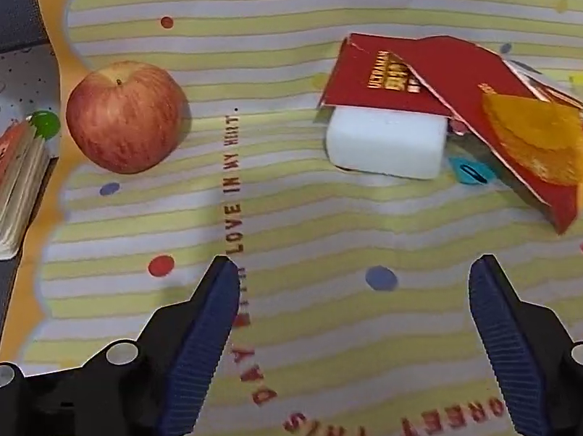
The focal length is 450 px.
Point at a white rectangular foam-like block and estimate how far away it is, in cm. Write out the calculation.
Location: (366, 139)
Opposite edges: (327, 135), (443, 149)
Size in pixels = sqrt((443 - 327)^2 + (149 - 135)^2) = 117 px
Physical size ≈ 6.9 cm
Depth = focal length * physical size / size in pixels = 450 * 6.9 / 117 = 26.5 cm
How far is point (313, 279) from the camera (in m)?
0.209
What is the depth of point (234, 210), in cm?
24.9
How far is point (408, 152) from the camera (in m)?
0.260
